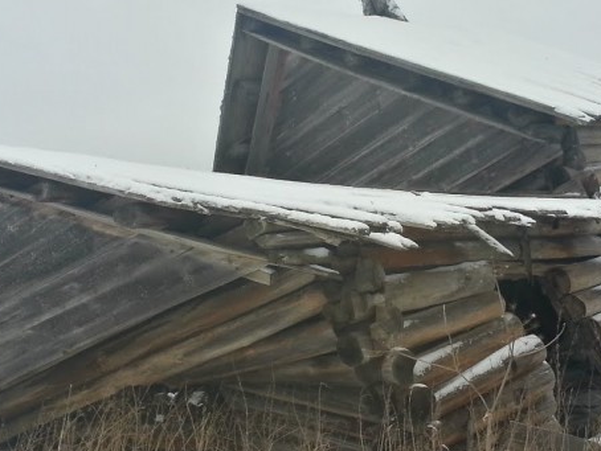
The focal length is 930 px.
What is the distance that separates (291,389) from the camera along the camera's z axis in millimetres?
6025

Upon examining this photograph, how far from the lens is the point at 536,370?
6462 mm

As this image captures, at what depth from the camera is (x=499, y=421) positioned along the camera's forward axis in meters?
6.12

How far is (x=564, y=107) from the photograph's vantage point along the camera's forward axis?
29.6ft

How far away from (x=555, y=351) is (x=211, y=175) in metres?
3.33

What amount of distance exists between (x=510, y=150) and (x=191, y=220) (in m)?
5.04

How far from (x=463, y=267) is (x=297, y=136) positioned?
593cm

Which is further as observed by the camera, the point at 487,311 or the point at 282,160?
the point at 282,160

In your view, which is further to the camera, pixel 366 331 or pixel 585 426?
pixel 585 426

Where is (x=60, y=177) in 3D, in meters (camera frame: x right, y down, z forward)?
(-1.45, -0.29, 5.78)

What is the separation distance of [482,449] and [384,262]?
1.25 meters

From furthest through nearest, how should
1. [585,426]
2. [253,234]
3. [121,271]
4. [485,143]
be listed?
[485,143], [585,426], [121,271], [253,234]

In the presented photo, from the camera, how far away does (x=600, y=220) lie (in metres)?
7.91

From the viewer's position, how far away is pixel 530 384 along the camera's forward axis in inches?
250

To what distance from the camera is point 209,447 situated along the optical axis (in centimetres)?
605

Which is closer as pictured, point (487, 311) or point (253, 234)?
point (253, 234)

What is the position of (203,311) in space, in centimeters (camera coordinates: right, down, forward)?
(-60, 54, 591)

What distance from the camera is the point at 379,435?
18.2ft

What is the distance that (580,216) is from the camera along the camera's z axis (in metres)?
6.68

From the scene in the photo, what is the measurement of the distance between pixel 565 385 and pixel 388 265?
2.90 meters

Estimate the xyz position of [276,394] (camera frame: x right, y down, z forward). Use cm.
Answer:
(-15, 109, 602)

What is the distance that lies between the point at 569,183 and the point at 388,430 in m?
4.90

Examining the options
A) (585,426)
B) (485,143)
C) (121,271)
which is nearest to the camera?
(121,271)
